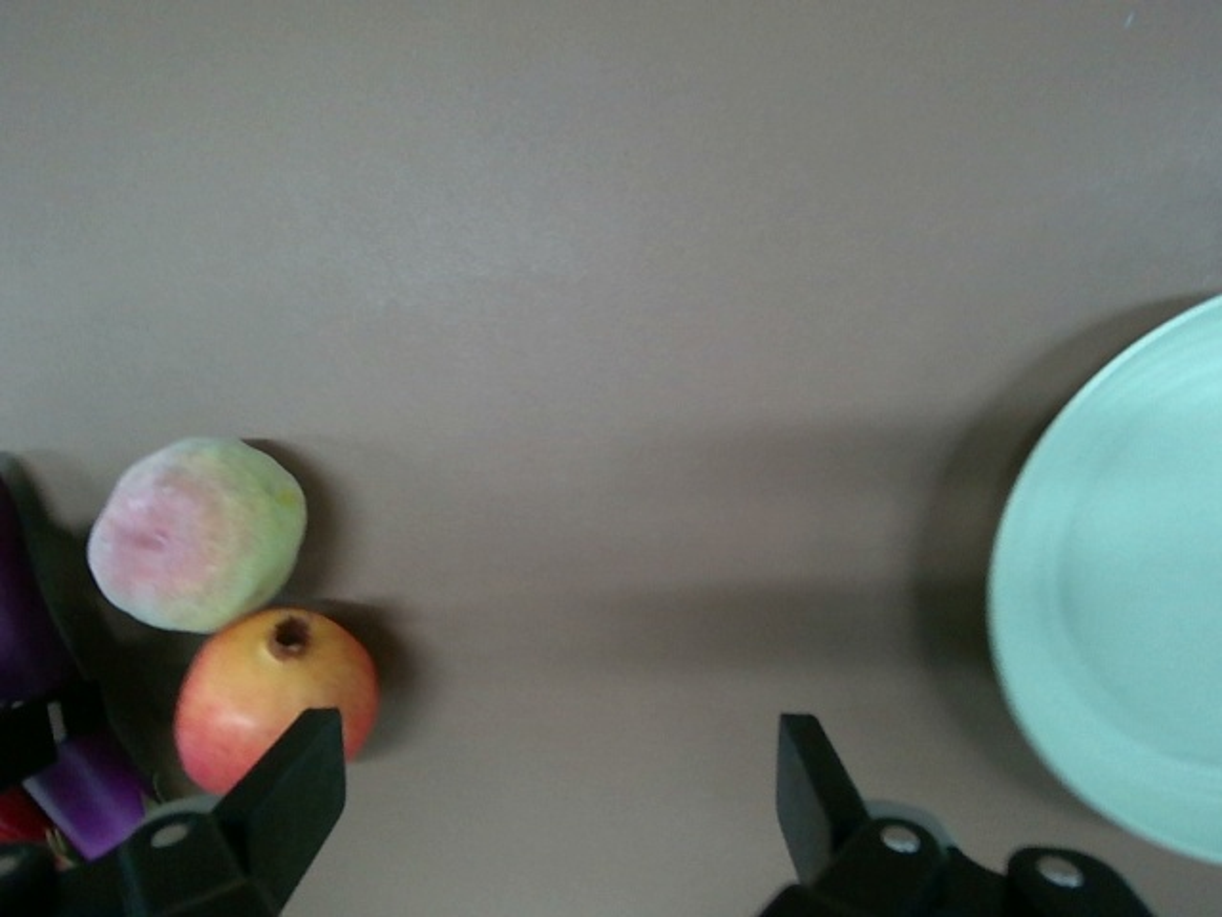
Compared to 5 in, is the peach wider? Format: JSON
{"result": false}

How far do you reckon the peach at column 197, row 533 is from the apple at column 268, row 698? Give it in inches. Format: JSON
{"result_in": 2.7}

